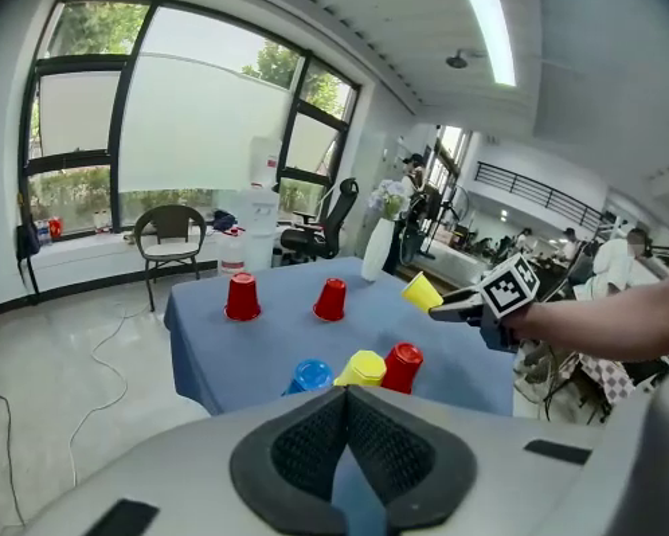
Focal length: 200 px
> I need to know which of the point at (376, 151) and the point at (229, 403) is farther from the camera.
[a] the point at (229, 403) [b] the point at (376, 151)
[b]
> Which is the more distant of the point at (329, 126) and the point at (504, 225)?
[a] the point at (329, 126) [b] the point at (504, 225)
[b]
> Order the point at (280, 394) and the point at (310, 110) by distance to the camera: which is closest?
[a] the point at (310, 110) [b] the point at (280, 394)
[b]
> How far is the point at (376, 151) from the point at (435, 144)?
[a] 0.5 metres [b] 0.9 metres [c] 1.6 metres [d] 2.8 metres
[d]
